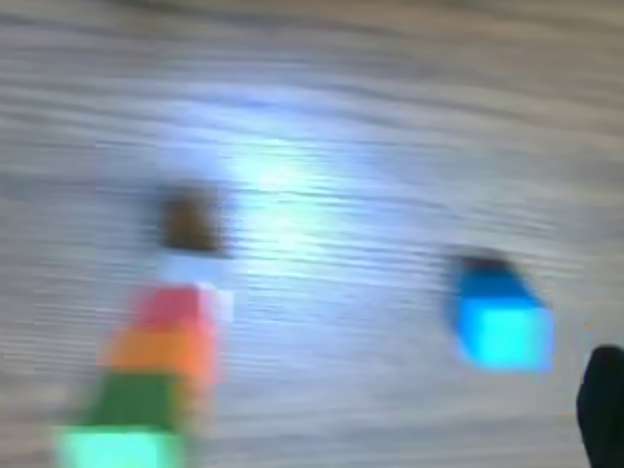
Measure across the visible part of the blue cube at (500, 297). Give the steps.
True size ~ 4.5 cm
Edges: (500, 255), (500, 369)
Size in pixels = 369 - 255 = 114 px
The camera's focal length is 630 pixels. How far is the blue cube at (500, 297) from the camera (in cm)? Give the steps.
Distance from the camera = focal length * true size / size in pixels = 630 * 4.5 / 114 = 24.9 cm
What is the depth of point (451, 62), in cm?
22.8
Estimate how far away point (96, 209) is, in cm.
24.8
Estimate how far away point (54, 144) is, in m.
0.241
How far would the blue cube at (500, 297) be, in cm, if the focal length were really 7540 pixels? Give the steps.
Distance from the camera = focal length * true size / size in pixels = 7540 * 4.5 / 114 = 297.6 cm
